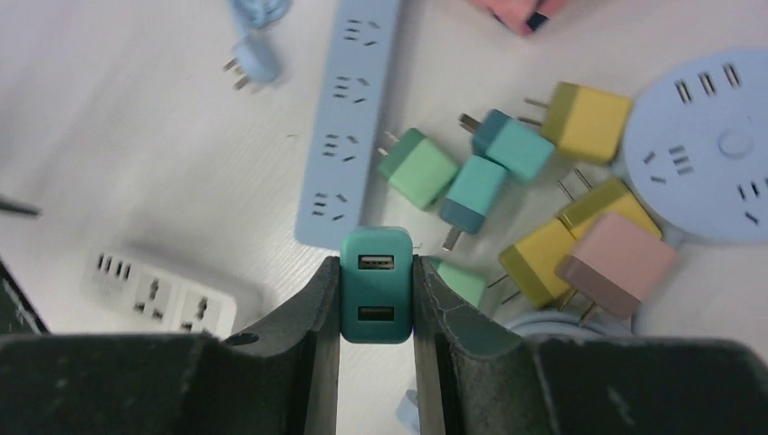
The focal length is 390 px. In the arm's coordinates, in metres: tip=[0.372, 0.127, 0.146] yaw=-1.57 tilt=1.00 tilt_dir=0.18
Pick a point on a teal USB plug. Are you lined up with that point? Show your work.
Teal USB plug: pixel (378, 300)
Where the gripper would land if lowered vertically: (377, 262)
Offset right in the picture: about 0.004 m
Offset up in the picture: about -0.012 m
Picture right, in the arm's axes = (cos(yaw), sin(yaw)) = (cos(-1.57), sin(-1.57)) = (0.001, -1.000)
Picture up, in the arm's axes = (-sin(yaw), cos(yaw)) = (1.000, 0.001)
Move = offset right * picture right + offset up * picture up = 0.004 * (0.001, -1.000) + (-0.012) * (1.000, 0.001) = (-0.012, -0.004) m
New position = tip + move = (0.372, 0.127) + (-0.012, -0.004) = (0.360, 0.123) m
Distance to move = sqrt((-0.012)^2 + (-0.004)^2) = 0.013 m
Lined up (within 0.02 m)? 0.013 < 0.02, so yes
